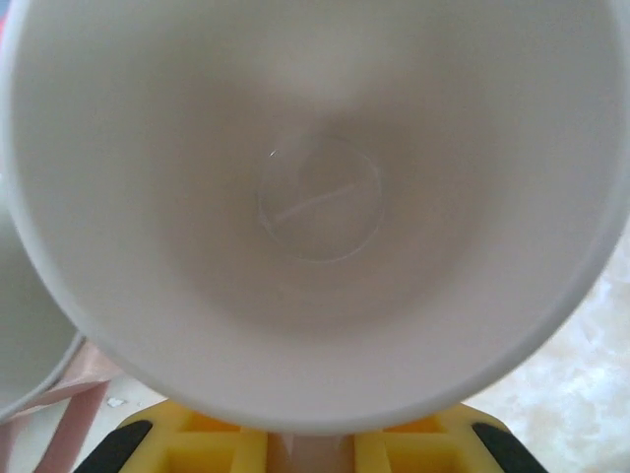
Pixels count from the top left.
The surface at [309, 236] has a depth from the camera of 140 millimeters.
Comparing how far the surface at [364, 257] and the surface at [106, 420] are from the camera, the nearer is the surface at [364, 257].
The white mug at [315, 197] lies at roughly 141 millimeters from the camera.
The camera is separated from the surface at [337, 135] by 138 millimeters.
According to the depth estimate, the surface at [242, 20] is 83 millimeters from the camera.
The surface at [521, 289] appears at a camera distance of 51 millimeters.
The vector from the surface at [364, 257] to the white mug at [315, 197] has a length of 32 millimeters.
